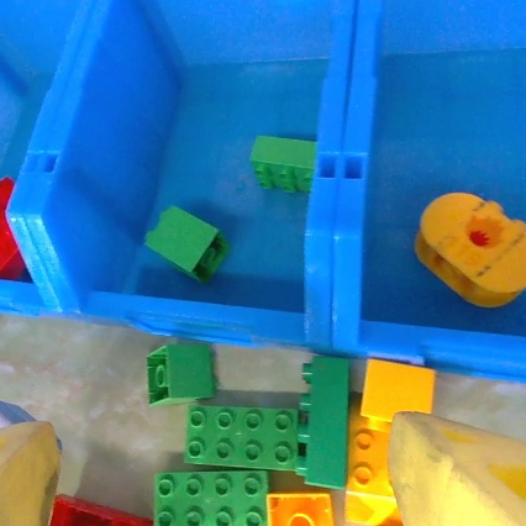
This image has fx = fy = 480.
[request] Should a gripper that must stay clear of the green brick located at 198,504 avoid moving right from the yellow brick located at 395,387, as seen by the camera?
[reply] no
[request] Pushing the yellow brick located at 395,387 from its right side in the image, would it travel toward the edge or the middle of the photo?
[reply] the middle
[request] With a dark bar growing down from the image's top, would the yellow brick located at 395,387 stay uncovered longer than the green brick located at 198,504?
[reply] no
